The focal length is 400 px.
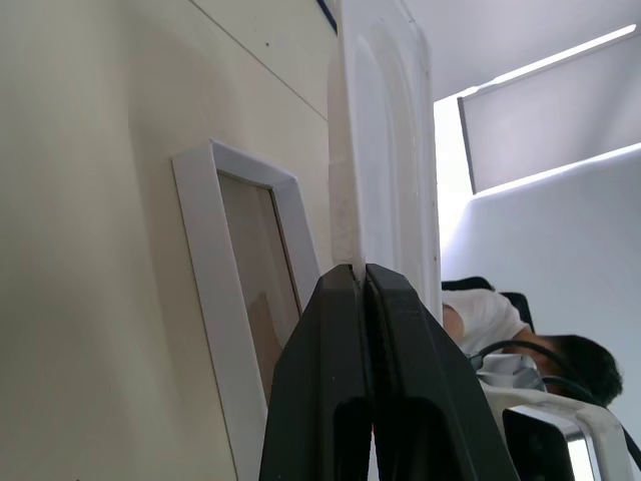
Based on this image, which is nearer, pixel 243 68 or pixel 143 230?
pixel 143 230

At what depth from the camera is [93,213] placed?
14.8 cm

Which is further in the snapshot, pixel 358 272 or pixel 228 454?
pixel 228 454

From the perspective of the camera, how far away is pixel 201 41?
25.2 centimetres

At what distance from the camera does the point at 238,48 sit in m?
0.297

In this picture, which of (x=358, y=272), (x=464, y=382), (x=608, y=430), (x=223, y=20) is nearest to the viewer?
(x=464, y=382)

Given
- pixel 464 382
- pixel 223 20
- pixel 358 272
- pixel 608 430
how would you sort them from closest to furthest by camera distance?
pixel 464 382 < pixel 358 272 < pixel 608 430 < pixel 223 20

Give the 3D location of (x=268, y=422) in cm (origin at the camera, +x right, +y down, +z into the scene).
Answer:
(-0.8, 2.8, 6.0)

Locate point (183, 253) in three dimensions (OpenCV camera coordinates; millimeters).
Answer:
(-65, 5, 185)

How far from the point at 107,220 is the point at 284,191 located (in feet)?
0.472

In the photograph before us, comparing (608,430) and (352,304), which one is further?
(608,430)

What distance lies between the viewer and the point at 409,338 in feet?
0.217

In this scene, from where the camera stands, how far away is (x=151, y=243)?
169 millimetres

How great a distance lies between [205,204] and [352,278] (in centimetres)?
12.1

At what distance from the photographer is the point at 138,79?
0.190m

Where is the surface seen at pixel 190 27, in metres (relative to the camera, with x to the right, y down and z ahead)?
(-0.082, -0.135, 0.245)

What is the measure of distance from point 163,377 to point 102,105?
11.6 cm

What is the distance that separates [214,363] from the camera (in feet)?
0.586

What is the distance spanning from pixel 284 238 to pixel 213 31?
0.497 feet

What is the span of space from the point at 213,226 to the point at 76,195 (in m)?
0.058

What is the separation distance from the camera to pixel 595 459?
0.151 m

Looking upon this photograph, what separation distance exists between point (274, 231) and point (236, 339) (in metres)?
0.112

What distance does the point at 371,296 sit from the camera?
0.267 feet
